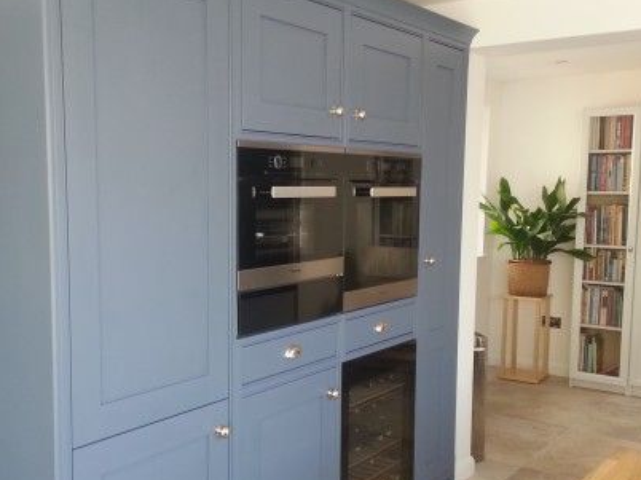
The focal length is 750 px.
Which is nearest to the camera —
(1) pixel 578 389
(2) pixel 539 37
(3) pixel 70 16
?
(3) pixel 70 16

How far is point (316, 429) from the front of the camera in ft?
8.63

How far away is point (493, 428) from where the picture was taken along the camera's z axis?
15.4 feet

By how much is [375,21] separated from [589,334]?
3692 millimetres

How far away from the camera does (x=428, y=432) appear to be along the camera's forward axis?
340 centimetres

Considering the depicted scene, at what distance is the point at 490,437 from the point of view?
4519 mm

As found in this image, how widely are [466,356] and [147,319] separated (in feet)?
7.26

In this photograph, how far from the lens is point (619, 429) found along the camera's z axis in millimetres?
4723

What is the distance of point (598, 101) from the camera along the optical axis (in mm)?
5685

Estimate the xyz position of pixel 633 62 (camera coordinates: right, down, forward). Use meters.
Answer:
(2.09, -1.18, 5.26)

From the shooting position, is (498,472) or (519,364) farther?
(519,364)

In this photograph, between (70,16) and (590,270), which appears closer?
(70,16)

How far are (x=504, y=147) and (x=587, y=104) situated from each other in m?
0.68

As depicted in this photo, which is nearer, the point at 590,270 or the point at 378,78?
the point at 378,78

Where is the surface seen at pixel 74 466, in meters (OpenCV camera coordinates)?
(-0.59, 0.54, 1.75)

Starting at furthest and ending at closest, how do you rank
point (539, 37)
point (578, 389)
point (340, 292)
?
point (578, 389), point (539, 37), point (340, 292)

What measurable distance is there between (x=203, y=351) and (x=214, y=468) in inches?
14.1

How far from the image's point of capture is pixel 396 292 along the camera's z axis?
3.08 m

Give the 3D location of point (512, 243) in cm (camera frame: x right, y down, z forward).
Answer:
(141, 3, 565)

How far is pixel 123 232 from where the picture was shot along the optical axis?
1849 mm

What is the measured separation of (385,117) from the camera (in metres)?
2.93

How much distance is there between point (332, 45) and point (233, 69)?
0.55 metres

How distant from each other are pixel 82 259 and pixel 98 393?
0.34m
